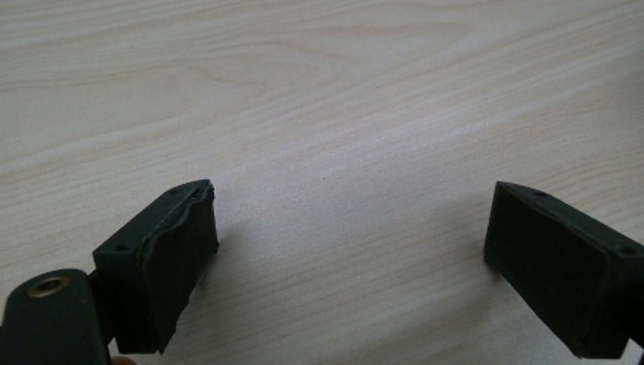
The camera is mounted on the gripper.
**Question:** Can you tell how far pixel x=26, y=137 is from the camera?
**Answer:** Looks like 12.2 centimetres.

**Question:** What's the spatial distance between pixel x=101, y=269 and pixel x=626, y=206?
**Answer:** Approximately 14.9 centimetres.

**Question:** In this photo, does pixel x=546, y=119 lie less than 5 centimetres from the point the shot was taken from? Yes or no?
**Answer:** No

